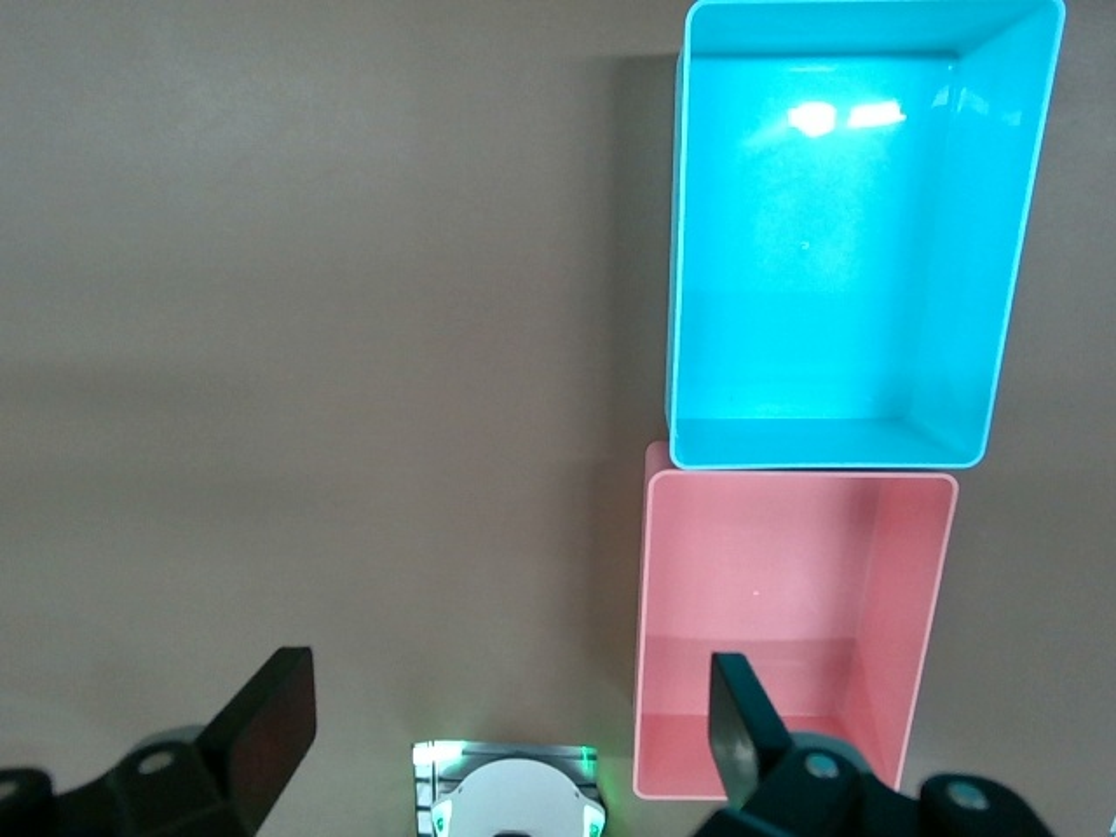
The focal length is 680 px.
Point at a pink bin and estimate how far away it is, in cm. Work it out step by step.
Position in the image: (808, 571)
Endpoints: (640, 620), (928, 635)
Size in pixels = sqrt((928 - 640)^2 + (635 - 620)^2) = 288 px
True size ≈ 25.5 cm
Depth = focal length * true size / size in pixels = 680 * 25.5 / 288 = 60.2 cm
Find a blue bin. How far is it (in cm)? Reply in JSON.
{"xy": [858, 140], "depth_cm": 54.2}
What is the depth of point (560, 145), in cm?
54.6
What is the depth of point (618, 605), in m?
0.67
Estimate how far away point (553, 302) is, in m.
0.58
